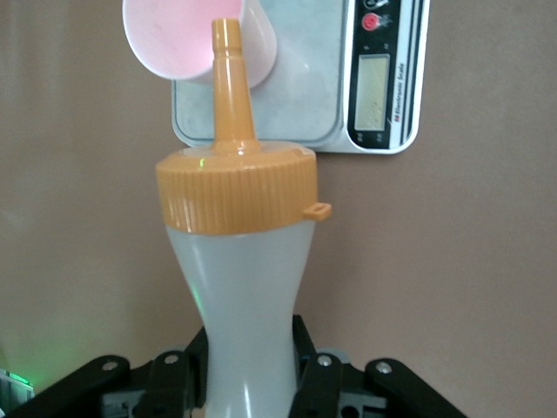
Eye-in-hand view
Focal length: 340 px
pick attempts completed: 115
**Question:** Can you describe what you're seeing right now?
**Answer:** A squeeze bottle stands between black gripper fingers, with a pink and white cup and an electronic kitchen scale behind it on a brown surface.

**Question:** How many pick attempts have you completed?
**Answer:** 115 pick attempts

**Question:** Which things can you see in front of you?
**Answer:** A squeeze bottle, a cup and a kitchen scale

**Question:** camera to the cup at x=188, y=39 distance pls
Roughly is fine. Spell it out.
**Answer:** twenty centimetres

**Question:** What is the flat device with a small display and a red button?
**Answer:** An electronic kitchen scale

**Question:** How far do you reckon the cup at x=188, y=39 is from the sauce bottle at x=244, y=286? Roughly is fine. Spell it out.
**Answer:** seventeen centimetres

